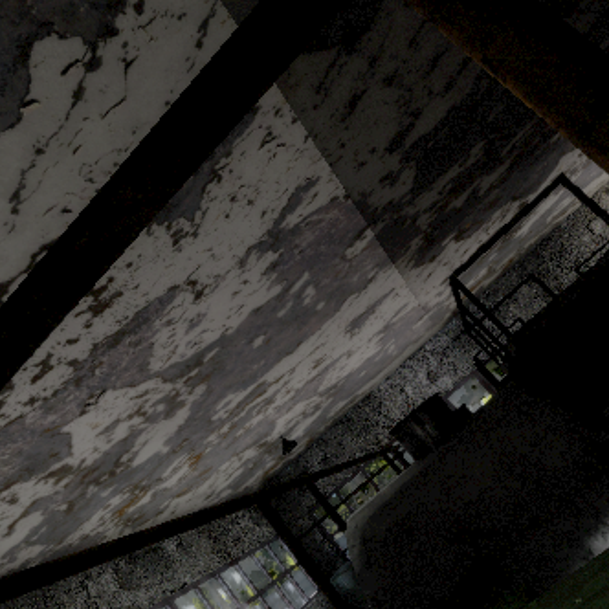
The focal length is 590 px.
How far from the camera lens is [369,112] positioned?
22.7 ft

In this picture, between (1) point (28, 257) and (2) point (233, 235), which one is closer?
(1) point (28, 257)

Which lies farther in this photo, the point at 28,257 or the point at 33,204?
the point at 28,257

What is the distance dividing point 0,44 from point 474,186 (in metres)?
9.28

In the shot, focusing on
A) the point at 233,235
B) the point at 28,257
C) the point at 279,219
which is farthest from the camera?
the point at 279,219

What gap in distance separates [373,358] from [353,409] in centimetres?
500

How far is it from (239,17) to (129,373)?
449 centimetres

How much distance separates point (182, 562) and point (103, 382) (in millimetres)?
9461

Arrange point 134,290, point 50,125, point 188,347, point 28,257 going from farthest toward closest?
point 188,347, point 134,290, point 28,257, point 50,125

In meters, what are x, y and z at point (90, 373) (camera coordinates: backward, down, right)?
(-6.80, 0.84, -2.56)

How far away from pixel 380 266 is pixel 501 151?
280cm

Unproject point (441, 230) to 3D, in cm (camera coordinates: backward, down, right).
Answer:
(-1211, -137, 264)

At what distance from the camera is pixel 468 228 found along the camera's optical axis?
1340cm

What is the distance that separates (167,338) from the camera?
751cm

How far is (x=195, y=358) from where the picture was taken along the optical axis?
28.1ft

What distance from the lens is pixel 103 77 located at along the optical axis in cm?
415

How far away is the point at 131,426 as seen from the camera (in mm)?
8796

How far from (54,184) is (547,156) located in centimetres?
1143

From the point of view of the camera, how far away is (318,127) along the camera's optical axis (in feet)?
21.0

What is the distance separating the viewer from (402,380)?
21.3 metres

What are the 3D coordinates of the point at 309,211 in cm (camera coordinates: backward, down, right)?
(-765, -111, 3)

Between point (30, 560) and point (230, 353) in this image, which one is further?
point (30, 560)

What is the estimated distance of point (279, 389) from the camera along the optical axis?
13.0 meters
